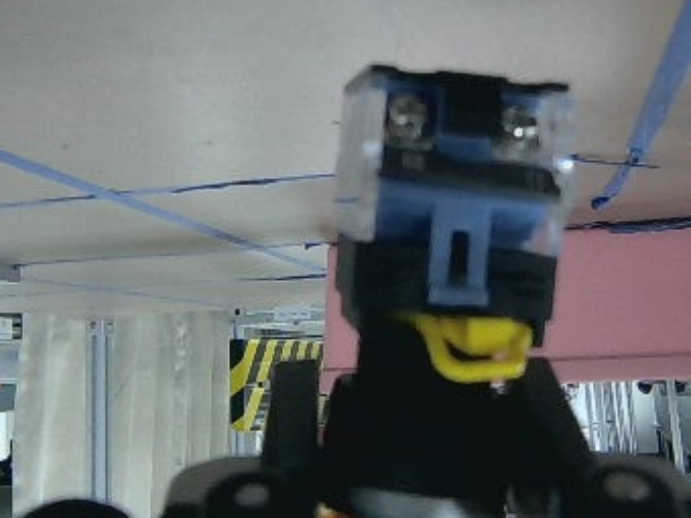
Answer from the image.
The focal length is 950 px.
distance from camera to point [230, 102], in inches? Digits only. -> 12
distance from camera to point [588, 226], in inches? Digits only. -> 25
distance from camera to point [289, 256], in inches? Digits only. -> 28
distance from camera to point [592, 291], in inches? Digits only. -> 25
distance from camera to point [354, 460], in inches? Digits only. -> 6
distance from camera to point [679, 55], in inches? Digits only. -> 11
